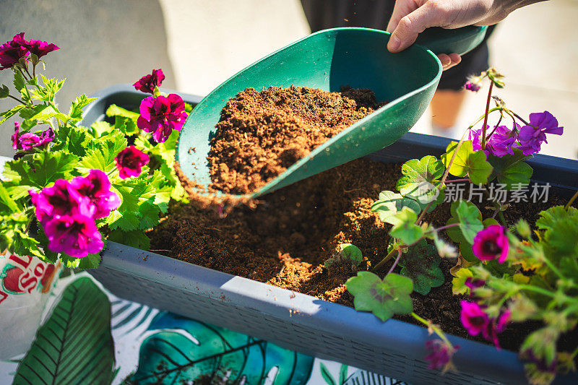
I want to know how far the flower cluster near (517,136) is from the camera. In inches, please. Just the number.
13.8
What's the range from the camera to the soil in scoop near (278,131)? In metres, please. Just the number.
0.358
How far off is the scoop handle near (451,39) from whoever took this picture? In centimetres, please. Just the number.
40.0
